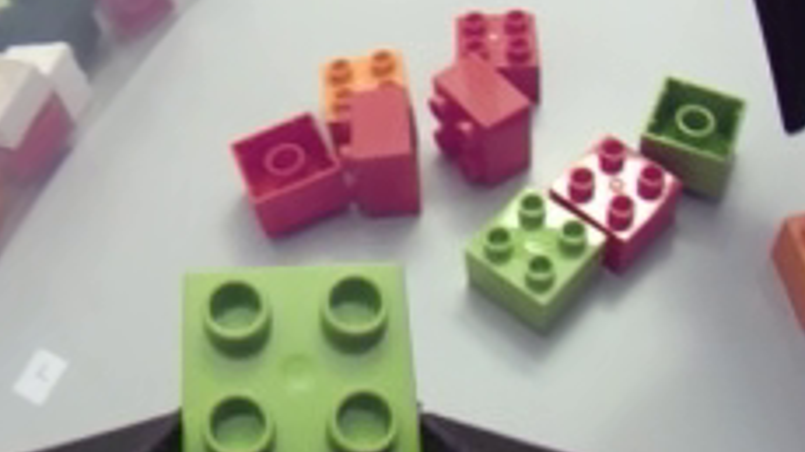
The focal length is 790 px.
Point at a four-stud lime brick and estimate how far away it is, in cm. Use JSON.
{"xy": [295, 373], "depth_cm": 10.1}
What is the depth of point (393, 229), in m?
0.269
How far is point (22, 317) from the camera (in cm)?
28.4
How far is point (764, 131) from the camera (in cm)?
25.6
